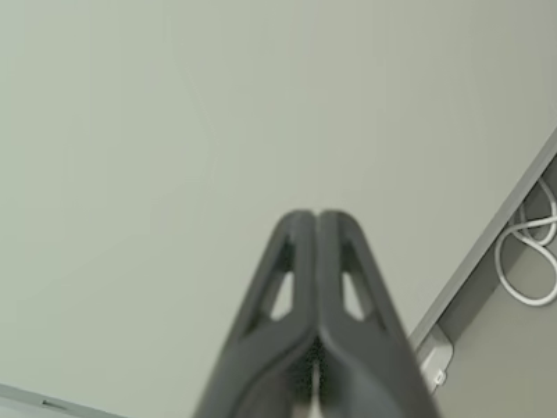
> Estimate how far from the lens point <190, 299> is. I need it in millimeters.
About 894 millimeters.
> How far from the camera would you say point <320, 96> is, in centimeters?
About 74.7 centimeters.
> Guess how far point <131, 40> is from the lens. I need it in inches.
About 27.9 inches.
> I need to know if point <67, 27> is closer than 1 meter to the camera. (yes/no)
Yes.
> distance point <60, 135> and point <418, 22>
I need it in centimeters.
About 40.9 centimeters.
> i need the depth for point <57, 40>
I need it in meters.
About 0.709 meters.
